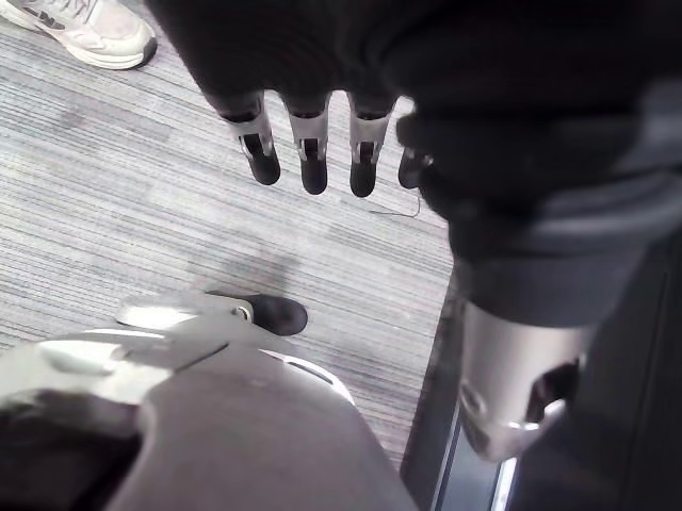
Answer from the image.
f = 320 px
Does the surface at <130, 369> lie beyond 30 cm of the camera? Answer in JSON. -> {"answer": false}
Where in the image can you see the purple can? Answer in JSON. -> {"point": null}
